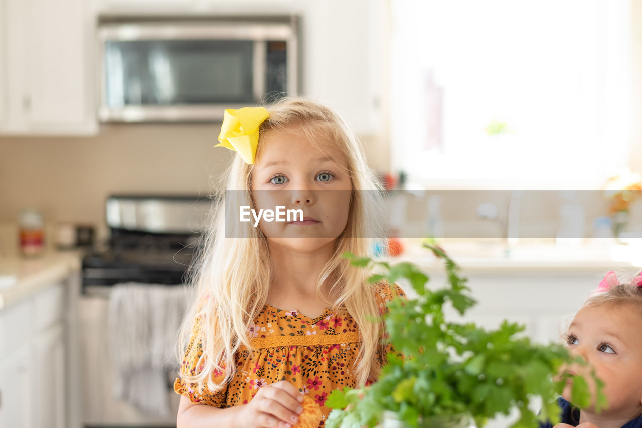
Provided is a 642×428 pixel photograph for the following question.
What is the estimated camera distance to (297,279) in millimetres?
1004

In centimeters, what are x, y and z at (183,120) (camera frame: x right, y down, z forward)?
(-60, -41, 251)

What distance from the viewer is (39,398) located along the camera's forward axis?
84.4 inches

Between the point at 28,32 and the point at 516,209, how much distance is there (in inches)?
95.4

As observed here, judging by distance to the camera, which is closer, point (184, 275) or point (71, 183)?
point (184, 275)

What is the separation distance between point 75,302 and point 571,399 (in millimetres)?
2270

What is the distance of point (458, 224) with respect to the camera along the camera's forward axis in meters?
2.93

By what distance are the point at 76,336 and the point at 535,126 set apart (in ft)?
8.02

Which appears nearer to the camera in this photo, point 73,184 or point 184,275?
point 184,275

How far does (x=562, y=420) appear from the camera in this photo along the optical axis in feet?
3.02

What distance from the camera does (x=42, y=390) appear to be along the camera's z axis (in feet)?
7.11

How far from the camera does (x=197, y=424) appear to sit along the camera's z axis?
2.85ft

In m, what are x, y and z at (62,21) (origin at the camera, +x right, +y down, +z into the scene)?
(-1.12, -0.83, 2.48)

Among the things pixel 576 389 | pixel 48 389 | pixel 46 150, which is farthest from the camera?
pixel 46 150

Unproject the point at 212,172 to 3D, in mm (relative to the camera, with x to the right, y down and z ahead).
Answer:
(-538, -207, 2830)

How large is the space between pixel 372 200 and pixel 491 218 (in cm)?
185

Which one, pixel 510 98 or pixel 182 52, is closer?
pixel 182 52

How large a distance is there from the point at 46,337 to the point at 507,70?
8.21ft

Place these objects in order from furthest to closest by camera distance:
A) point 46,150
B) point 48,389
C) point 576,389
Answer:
1. point 46,150
2. point 48,389
3. point 576,389

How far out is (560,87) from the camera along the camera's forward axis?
9.86 feet

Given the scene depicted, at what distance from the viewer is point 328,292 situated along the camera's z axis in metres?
1.00

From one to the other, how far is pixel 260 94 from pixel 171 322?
1.02m

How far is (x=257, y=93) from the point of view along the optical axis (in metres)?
2.47
